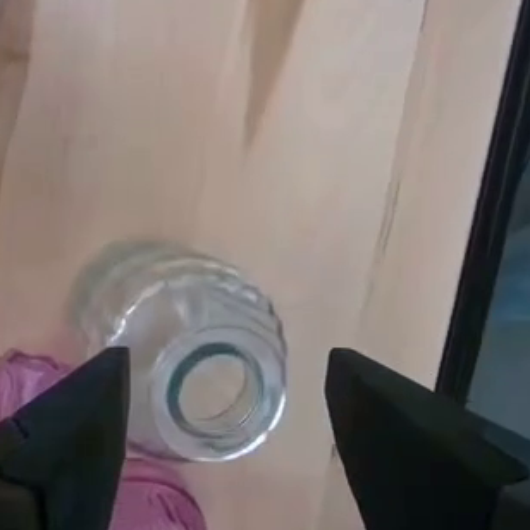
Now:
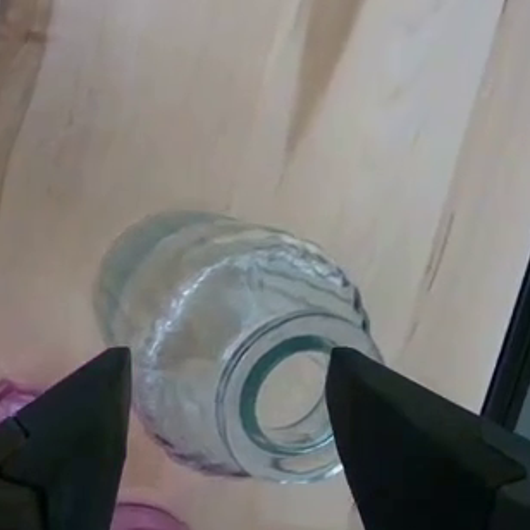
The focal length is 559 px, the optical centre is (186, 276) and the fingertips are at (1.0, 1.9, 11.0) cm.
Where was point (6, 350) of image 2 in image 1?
[11, 327]
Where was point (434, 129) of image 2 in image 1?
[373, 122]
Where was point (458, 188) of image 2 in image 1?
[400, 171]
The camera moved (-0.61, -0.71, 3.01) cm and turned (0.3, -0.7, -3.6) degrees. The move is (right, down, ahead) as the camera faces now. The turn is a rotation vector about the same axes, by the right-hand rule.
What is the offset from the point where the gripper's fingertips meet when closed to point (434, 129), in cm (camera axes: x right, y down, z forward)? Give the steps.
Match in image 1: (373, 122)
Lens distortion: small
Without the rotation = (373, 122) rotated by (-0.3, 0.7, 3.6) degrees = (390, 137)
Disparity in x = 390 - 434 = -44 px
Pixels from centre = 390 - 186 = 204 px
Depth = (focal length * move right - pixels from centre * move ahead) / disparity = (559 * (-0.61) - 204 * 3.01) / (-44) = (-340.99 - 614.04) / (-44) = -955.03 / (-44) = 21.7 cm
Right of the camera = (x - centre x) * depth / focal length = (434 - 186) * 21.7 / 559 = 9.6 cm
Down from the camera = (y - centre y) * depth / focal length = (129 - 276) * 21.7 / 559 = -5.7 cm
Offset = (right, down, depth) - fingertips = (9.6, -5.7, 21.7) - (1.0, 1.9, 11.0) = (8.6, -7.6, 10.7) cm
Between the fingers? no
